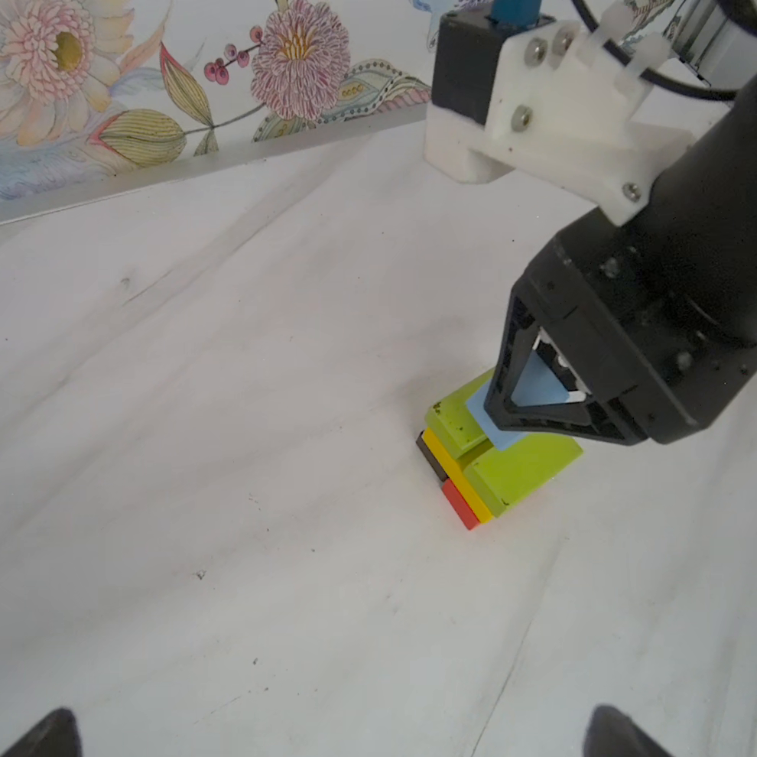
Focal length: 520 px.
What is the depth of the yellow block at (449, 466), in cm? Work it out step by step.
True size ≈ 6.1 cm
Endpoints: (424, 429), (488, 521)
Size in pixels = sqrt((488 - 424)^2 + (521 - 429)^2) = 112 px
Distance = focal length * true size / size in pixels = 520 * 6.1 / 112 = 28.3 cm
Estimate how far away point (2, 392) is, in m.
0.318
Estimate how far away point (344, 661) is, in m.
0.274
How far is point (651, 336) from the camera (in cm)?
14.5
